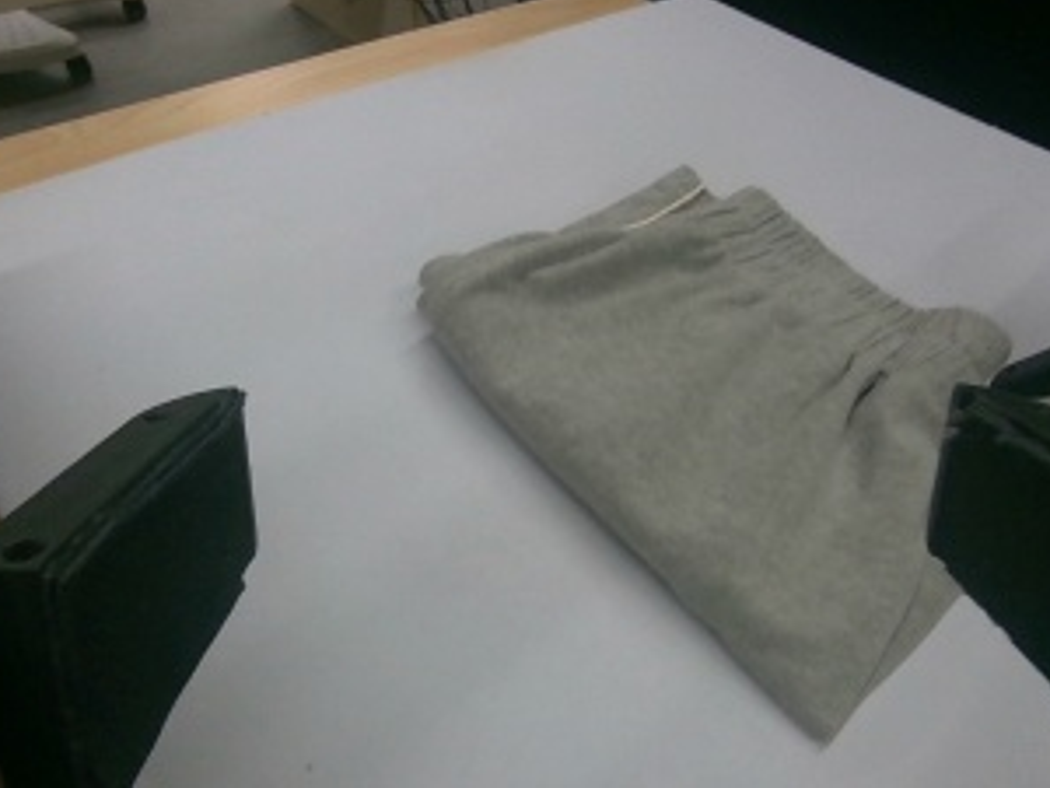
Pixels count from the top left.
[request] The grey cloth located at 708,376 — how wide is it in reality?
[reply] 8.9 inches
